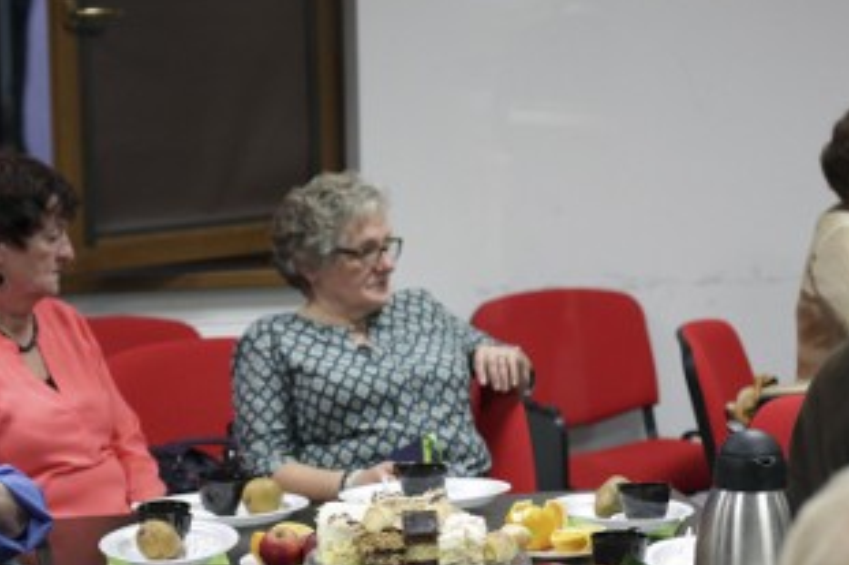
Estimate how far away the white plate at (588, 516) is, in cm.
343.6
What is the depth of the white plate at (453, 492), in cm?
369.4
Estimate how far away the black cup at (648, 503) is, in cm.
337.7
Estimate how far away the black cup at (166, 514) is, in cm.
339.2
